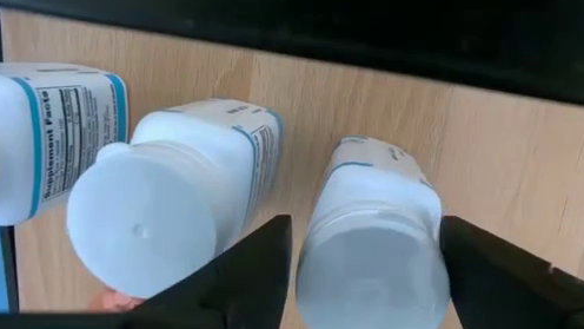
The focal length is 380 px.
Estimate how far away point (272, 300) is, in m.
0.084
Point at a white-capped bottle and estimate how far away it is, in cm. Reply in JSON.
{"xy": [373, 267], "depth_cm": 9.0}
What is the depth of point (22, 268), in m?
0.198
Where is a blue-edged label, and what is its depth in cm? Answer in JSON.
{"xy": [38, 137], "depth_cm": 12.2}
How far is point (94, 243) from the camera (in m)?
0.097
